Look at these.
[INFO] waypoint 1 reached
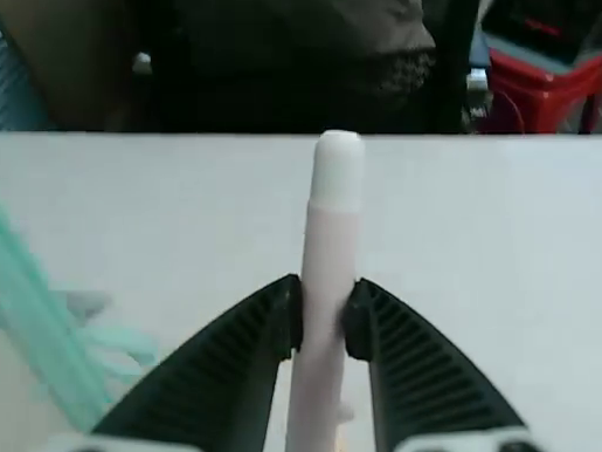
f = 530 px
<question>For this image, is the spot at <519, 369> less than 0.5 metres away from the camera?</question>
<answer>yes</answer>
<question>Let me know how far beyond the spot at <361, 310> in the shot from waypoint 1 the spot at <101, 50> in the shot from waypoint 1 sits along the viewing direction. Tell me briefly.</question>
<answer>Roughly 1.178 metres farther from the camera.</answer>
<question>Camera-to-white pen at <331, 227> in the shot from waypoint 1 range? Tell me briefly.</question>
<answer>0.130 metres.</answer>
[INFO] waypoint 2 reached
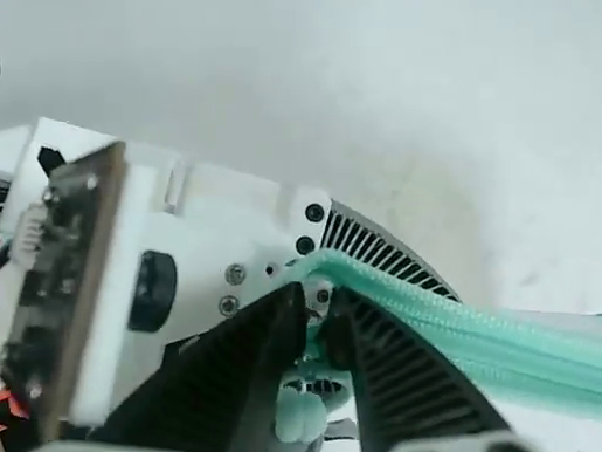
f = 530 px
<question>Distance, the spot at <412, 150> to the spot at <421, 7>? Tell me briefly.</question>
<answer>Roughly 0.109 metres in a straight line.</answer>
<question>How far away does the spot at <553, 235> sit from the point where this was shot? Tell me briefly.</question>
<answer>Close to 0.330 metres.</answer>
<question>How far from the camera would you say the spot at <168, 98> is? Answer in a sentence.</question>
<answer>The spot at <168, 98> sits about 0.352 metres away.</answer>
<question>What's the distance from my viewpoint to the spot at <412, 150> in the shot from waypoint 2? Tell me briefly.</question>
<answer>0.345 metres or so.</answer>
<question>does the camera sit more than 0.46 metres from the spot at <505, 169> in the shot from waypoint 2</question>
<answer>no</answer>
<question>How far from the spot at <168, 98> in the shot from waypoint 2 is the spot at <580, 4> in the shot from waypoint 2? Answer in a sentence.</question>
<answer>It's about 0.301 metres.</answer>
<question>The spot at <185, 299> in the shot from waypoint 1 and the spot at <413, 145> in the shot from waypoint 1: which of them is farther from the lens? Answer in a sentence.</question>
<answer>The spot at <413, 145> in the shot from waypoint 1 sits farther back.</answer>
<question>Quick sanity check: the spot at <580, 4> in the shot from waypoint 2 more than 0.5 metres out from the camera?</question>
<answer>no</answer>
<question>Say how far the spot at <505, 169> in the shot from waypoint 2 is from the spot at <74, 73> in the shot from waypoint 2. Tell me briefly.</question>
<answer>0.290 metres</answer>
